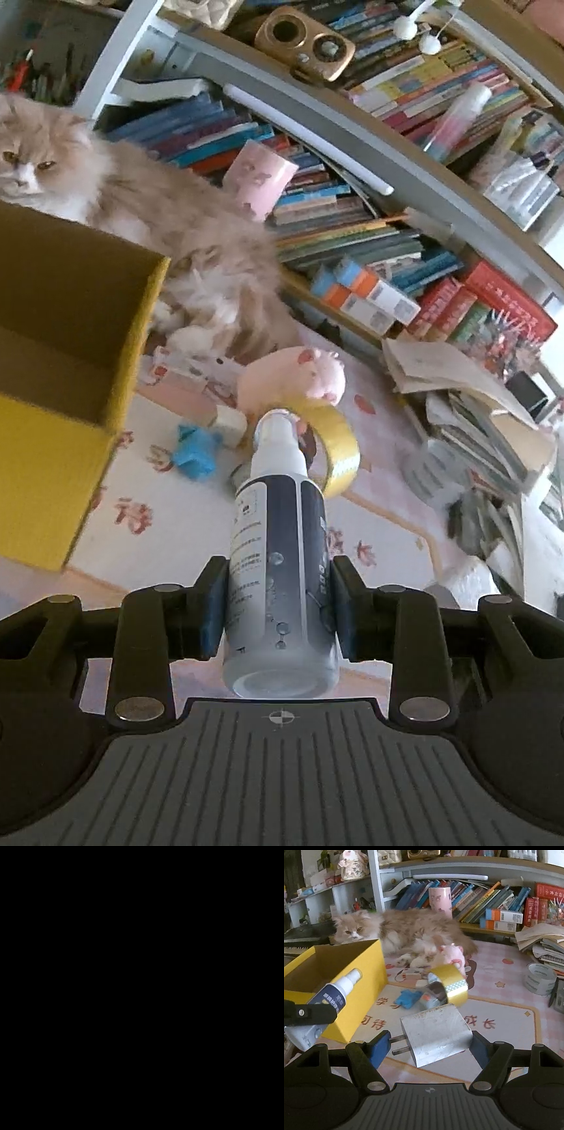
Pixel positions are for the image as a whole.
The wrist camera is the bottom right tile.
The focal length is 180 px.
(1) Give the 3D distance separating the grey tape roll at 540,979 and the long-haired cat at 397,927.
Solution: 459 millimeters
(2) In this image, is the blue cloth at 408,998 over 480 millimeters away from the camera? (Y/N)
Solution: N
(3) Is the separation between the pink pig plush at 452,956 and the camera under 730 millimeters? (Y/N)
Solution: Y
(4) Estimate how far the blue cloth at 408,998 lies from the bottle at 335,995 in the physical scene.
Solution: 205 millimeters
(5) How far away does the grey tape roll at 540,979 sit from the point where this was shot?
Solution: 345 millimeters
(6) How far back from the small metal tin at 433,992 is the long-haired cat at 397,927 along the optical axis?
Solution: 241 millimeters
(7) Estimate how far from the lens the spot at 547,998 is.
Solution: 351 millimeters
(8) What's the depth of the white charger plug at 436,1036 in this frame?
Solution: 124 millimeters
